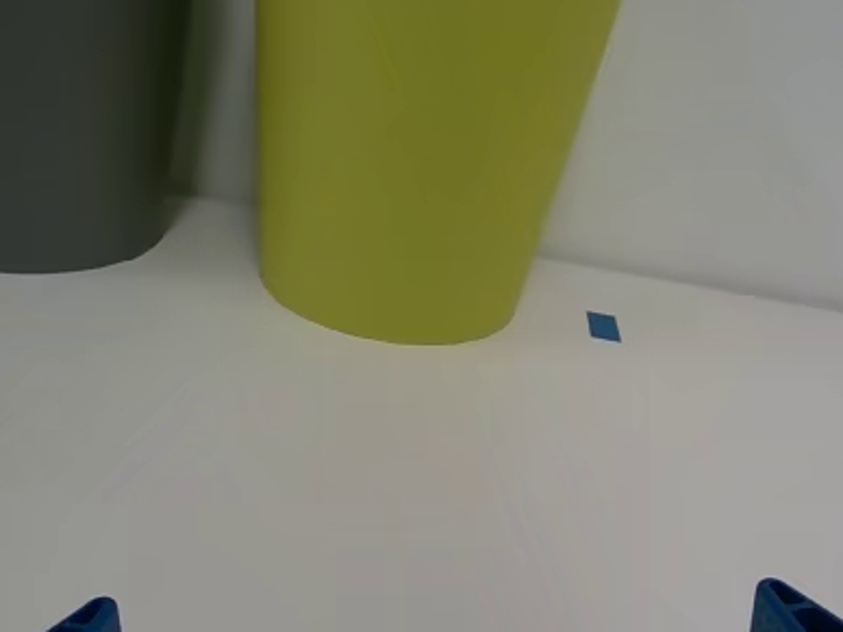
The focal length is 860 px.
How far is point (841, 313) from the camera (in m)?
0.627
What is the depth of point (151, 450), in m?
0.340
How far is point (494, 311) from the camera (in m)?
0.480
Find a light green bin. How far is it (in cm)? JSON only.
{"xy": [424, 68], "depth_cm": 38.1}
